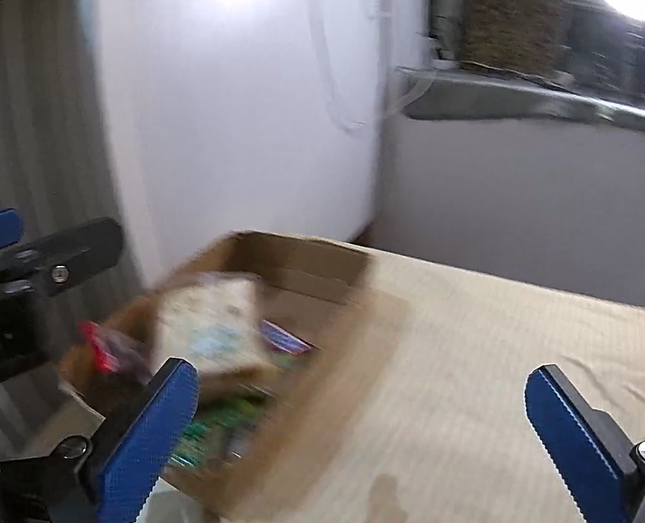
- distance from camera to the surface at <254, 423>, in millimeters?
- 259 mm.
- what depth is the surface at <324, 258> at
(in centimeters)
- 38.8 cm.
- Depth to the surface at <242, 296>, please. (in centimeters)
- 30.9 cm.
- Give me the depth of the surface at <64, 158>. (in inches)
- 13.5 in.
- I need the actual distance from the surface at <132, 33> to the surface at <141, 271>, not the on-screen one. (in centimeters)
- 21.9 cm.
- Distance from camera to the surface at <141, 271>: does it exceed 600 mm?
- No.
